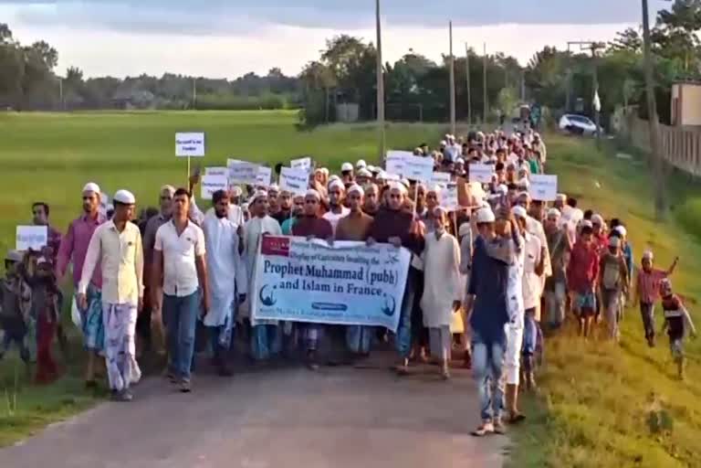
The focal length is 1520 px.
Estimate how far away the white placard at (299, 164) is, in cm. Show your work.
Endpoints: (290, 163), (311, 163)
Physical size ≈ 28.7 cm
Apparent size = 311 - 290 = 21 px
Depth = focal length × physical size / apparent size = 1520 × 28.7 / 21 = 2077.3 cm
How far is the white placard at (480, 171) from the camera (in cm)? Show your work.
Endpoints: (469, 171), (494, 171)
Physical size ≈ 35.7 cm
Apparent size = 494 - 469 = 25 px
Depth = focal length × physical size / apparent size = 1520 × 35.7 / 25 = 2170.6 cm
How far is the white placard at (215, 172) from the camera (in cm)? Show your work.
Endpoints: (204, 170), (228, 171)
Physical size ≈ 30.7 cm
Apparent size = √((228 - 204)² + (171 - 170)²) = 24 px
Depth = focal length × physical size / apparent size = 1520 × 30.7 / 24 = 1944.3 cm
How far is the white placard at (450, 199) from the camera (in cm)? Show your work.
Endpoints: (449, 184), (450, 211)
Physical size ≈ 30.3 cm
Apparent size = √((450 - 449)² + (211 - 184)²) = 27 px
Depth = focal length × physical size / apparent size = 1520 × 30.3 / 27 = 1705.8 cm
